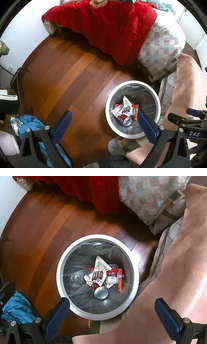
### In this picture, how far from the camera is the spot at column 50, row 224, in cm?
69.0 cm.

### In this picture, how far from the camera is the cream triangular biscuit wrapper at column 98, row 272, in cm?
39.6 cm.

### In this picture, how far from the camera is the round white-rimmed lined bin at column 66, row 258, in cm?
31.9 cm.

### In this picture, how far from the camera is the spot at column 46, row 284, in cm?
61.7 cm.

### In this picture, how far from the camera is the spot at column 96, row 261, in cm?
40.7 cm.

